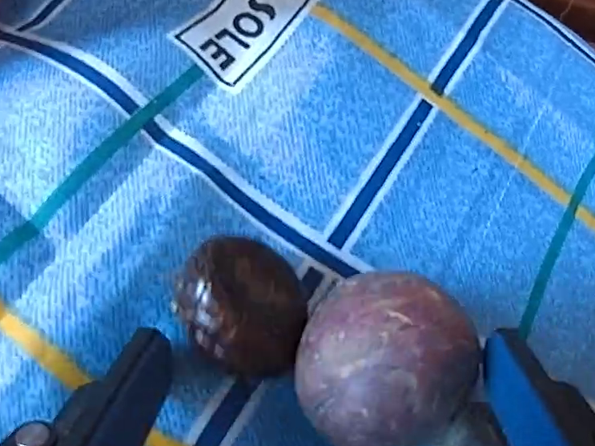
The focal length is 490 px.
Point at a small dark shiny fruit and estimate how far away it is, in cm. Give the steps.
Position in the image: (240, 296)
Endpoints: (222, 368), (258, 242)
Span in the image = √((258 - 222)² + (368 - 242)²) = 131 px
True span ≈ 3.3 cm
Depth = focal length · true span / span in the image = 490 · 3.3 / 131 = 12.3 cm
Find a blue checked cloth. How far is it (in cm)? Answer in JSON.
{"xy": [329, 159], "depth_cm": 17.3}
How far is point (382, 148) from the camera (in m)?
0.18
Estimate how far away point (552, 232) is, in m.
0.19
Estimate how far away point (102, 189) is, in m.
0.14
